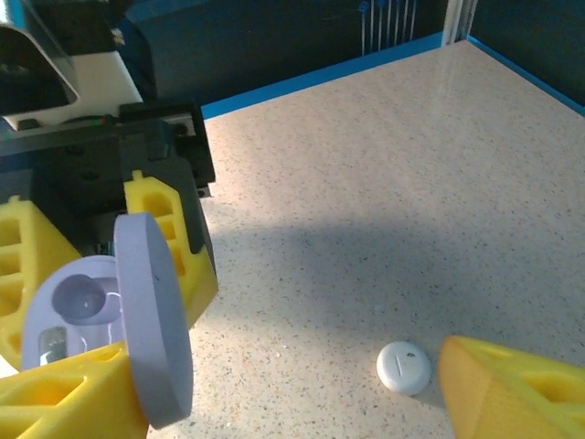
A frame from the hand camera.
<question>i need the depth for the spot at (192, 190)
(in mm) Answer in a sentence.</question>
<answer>The spot at (192, 190) sits 138 mm from the camera.</answer>
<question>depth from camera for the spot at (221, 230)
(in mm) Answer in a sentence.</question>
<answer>The spot at (221, 230) sits 495 mm from the camera.</answer>
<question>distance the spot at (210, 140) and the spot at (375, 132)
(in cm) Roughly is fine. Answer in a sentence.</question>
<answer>The Euclidean distance from the spot at (210, 140) to the spot at (375, 132) measures 28 cm.</answer>
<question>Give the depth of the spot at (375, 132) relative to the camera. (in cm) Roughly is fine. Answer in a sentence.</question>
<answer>Along the camera's viewing axis, the spot at (375, 132) is 58 cm out.</answer>
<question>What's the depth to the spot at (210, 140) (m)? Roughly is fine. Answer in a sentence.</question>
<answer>Seen from the camera, the spot at (210, 140) lies at a depth of 0.63 m.</answer>
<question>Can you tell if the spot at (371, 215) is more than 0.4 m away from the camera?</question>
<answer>Yes.</answer>
